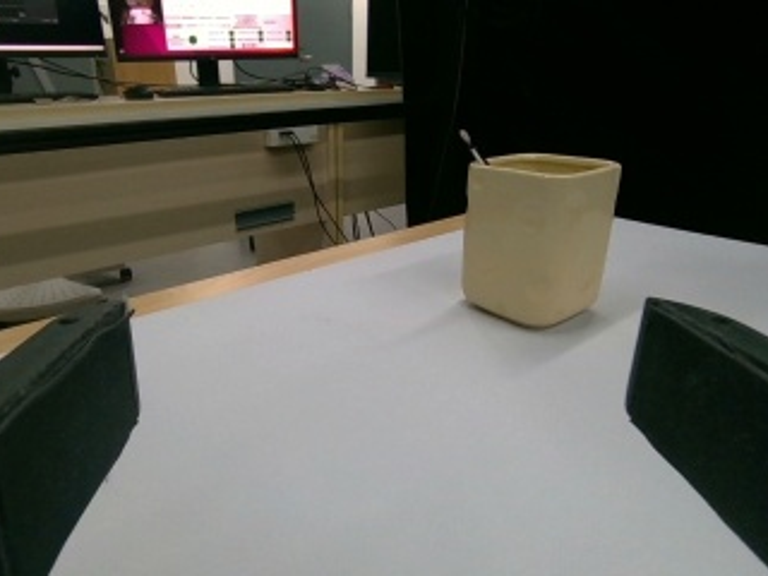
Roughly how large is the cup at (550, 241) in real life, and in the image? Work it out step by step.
True size ≈ 10.0 cm
Edges: (463, 233), (609, 247)
Size in the image = √((609 - 463)² + (247 - 233)²) = 147 px
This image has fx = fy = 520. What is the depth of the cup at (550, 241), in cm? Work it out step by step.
Distance = focal length × true size / size in the image = 520 × 10.0 / 147 = 35.4 cm
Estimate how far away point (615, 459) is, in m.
0.243
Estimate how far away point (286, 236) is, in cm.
186.7
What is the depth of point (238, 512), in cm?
22.0
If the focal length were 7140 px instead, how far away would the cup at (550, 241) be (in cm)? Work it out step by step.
Distance = focal length × true size / size in the image = 7140 × 10.0 / 147 = 485.7 cm
